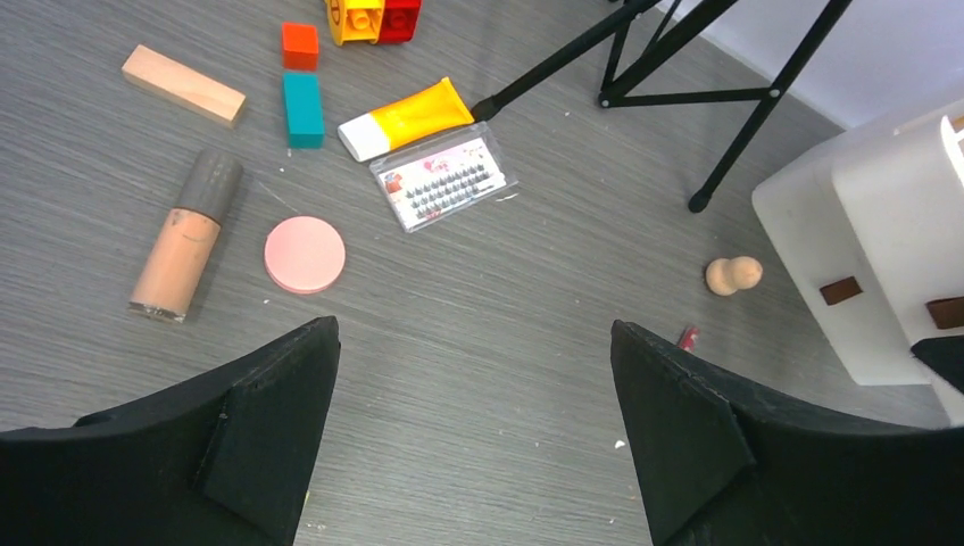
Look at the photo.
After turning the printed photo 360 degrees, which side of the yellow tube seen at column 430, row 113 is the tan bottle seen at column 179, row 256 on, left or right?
Left.
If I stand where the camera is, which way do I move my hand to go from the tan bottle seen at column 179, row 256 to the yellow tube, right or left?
Right.
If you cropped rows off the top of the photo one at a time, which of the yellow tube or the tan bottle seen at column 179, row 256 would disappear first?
The yellow tube.
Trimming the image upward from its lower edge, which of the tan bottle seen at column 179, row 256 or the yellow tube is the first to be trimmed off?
The tan bottle.
